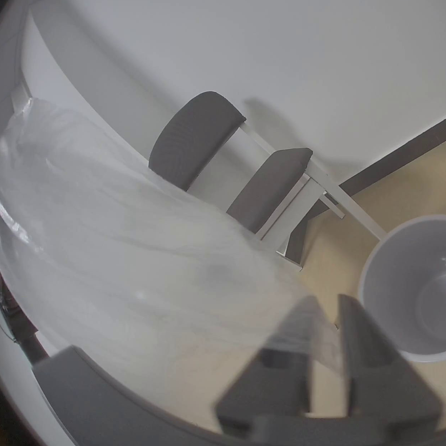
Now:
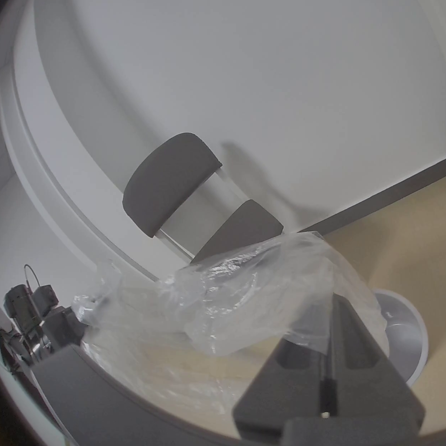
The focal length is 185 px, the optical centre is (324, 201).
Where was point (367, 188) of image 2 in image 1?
[402, 133]
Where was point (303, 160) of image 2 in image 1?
[330, 107]
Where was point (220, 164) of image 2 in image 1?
[243, 118]
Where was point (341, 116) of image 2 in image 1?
[366, 54]
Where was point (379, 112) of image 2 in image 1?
[405, 46]
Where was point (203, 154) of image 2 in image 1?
[226, 110]
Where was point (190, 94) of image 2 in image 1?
[208, 58]
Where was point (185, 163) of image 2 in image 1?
[208, 121]
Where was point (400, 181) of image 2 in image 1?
[437, 123]
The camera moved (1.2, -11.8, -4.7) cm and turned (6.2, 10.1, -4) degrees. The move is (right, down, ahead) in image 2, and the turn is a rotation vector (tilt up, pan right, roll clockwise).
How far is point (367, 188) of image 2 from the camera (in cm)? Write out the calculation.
Same point in image 1: (402, 133)
Lens distortion: too large to triangulate
Estimated depth ≈ 80.3 cm
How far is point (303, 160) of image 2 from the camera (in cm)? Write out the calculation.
Same point in image 1: (330, 107)
Lens distortion: too large to triangulate
Estimated depth ≈ 72.0 cm
